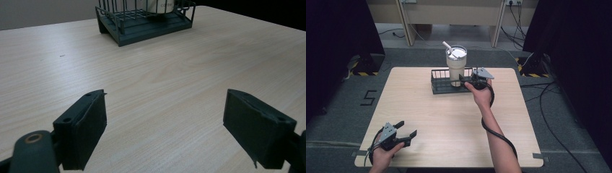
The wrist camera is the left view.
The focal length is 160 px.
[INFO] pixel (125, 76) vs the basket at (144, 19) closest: Pixel (125, 76).
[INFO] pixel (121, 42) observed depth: 32.3 cm.
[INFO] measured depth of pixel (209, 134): 16.7 cm.
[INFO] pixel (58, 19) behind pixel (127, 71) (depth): 98.6 cm.
